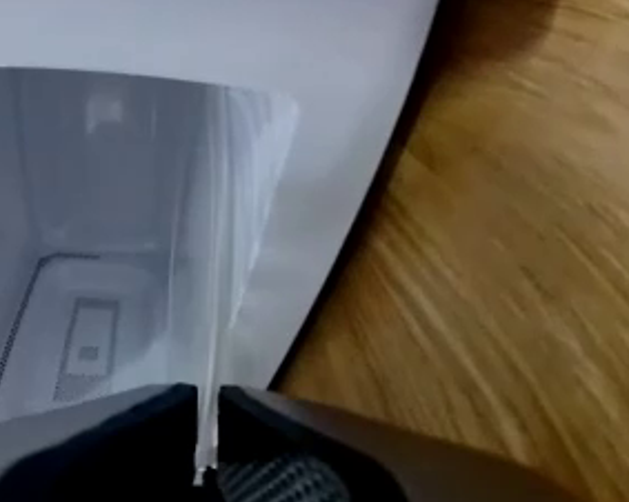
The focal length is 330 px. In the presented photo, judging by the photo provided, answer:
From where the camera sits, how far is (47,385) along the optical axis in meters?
0.237

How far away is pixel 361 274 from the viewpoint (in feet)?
0.435

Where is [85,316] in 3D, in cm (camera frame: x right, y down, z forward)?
(-24.2, 7.8, 30.5)

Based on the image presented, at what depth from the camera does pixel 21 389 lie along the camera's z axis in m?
0.215

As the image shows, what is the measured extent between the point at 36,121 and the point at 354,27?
0.315 m

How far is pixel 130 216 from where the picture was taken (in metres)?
0.336

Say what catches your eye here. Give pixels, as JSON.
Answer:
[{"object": "clear glass turntable plate", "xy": [227, 252]}]

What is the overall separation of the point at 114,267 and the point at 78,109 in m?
0.196

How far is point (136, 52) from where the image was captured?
5.4cm

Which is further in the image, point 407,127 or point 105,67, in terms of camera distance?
point 407,127

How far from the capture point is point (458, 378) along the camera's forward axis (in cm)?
9.0

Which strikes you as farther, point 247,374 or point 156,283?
point 156,283

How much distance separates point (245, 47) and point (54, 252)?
39.5cm

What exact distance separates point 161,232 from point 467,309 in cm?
35.5

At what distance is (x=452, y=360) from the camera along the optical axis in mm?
93

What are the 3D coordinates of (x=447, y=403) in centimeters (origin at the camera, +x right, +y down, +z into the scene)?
(3.8, 4.1, 9.2)

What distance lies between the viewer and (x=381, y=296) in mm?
121

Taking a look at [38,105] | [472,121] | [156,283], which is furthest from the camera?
[156,283]
